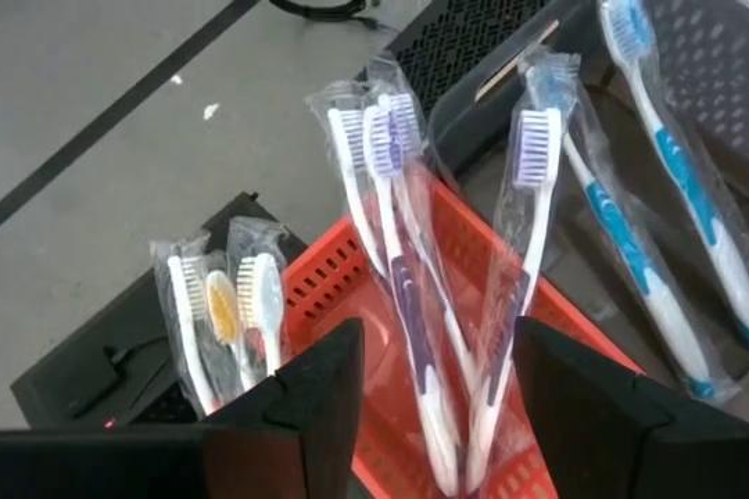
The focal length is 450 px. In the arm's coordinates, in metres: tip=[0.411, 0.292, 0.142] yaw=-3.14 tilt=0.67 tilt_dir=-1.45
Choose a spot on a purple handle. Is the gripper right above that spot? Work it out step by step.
Purple handle: at (401, 277)
Going straight down, the gripper lands at: (439, 362)
Gap right in the picture ~ -0.015 m
Gap up in the picture ~ 0.034 m
Picture right, in the arm's axes = (cos(yaw), sin(yaw)) = (cos(-3.14), sin(-3.14)) = (-1.000, -0.002)
Picture up, in the arm's axes = (-sin(yaw), cos(yaw)) = (0.002, -1.000)
Move = gap right * picture right + gap up * picture up = -0.015 * (-1.000, -0.002) + 0.034 * (0.002, -1.000) = (0.015, -0.034) m
New position = tip + move = (0.411, 0.292) + (0.015, -0.034) = (0.426, 0.258) m
Length of the move = sqrt(0.015**2 + (-0.034)**2) = 0.037 m
Lined up (within 0.02 m)? 0.037 >= 0.02, so no
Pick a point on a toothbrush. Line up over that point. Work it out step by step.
Toothbrush: at (627, 28)
Going straight down, the gripper lands at: (439, 362)
Gap right in the picture ~ 0.088 m
Gap up in the picture ~ 0.142 m
Picture right, in the arm's axes = (cos(yaw), sin(yaw)) = (cos(-3.14), sin(-3.14)) = (-1.000, -0.002)
Picture up, in the arm's axes = (-sin(yaw), cos(yaw)) = (0.002, -1.000)
Move = gap right * picture right + gap up * picture up = 0.088 * (-1.000, -0.002) + 0.142 * (0.002, -1.000) = (-0.088, -0.142) m
New position = tip + move = (0.411, 0.292) + (-0.088, -0.142) = (0.323, 0.150) m
Length of the move = sqrt((-0.088)**2 + (-0.142)**2) = 0.167 m
Lined up already (within 0.02 m)? 0.167 >= 0.02, so no
